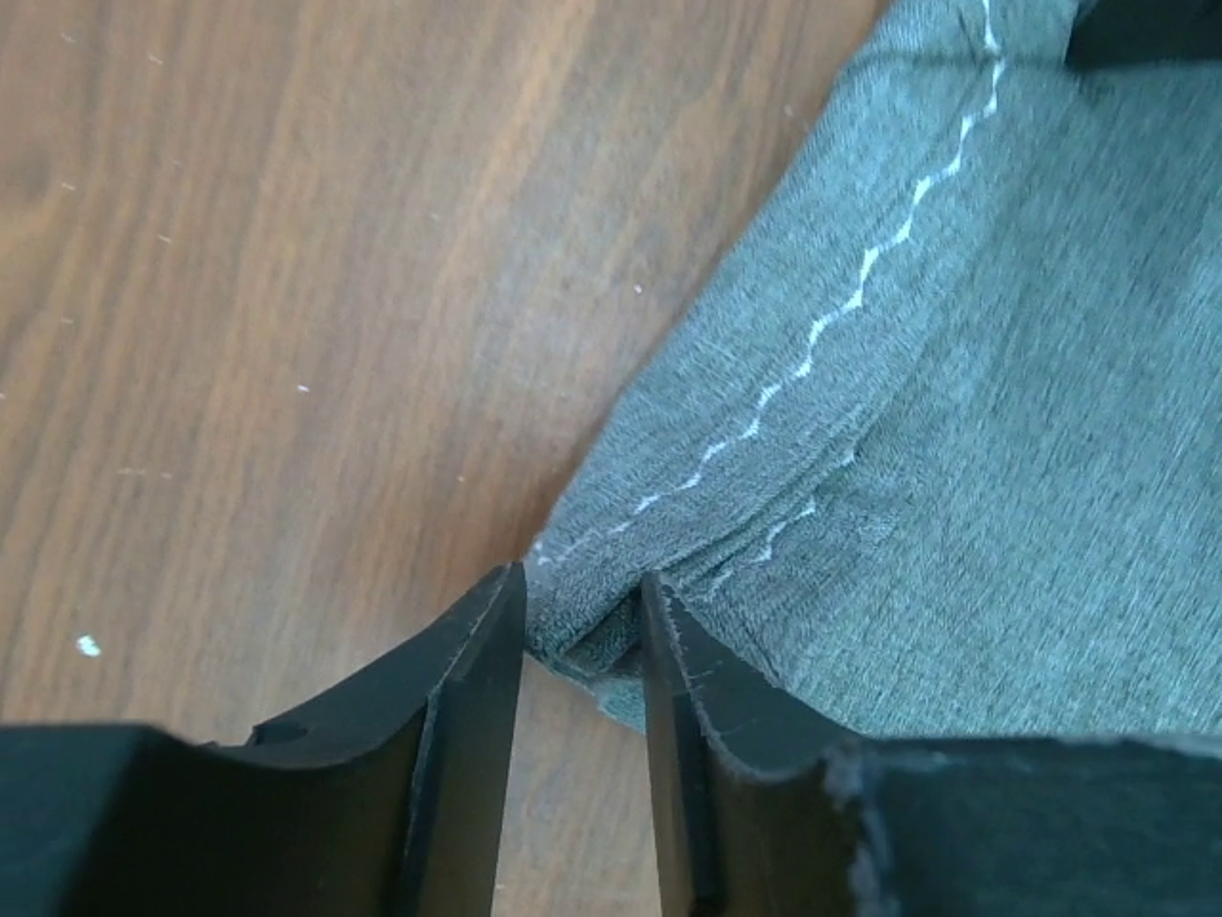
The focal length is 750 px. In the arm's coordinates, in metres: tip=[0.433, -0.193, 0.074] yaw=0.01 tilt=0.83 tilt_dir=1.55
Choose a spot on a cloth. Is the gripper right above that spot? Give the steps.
Cloth: pixel (913, 459)
Where the gripper would land: (582, 564)
Gap right in the image ≈ 0.091 m
Gap up in the image ≈ 0.026 m
Image right, in the arm's axes = (cos(yaw), sin(yaw)) = (cos(0.01), sin(0.01)) = (1.000, 0.010)
Image up, in the arm's axes = (-sin(yaw), cos(yaw)) = (-0.010, 1.000)
Move = gap right × image right + gap up × image up = 0.091 × (1.000, 0.010) + 0.026 × (-0.010, 1.000) = (0.091, 0.027) m
New position = tip + move = (0.433, -0.193) + (0.091, 0.027) = (0.524, -0.166) m
Length of the move = √(0.091² + 0.027²) = 0.095 m
Lined up (within 0.02 m)? 0.095 ≥ 0.02, so no
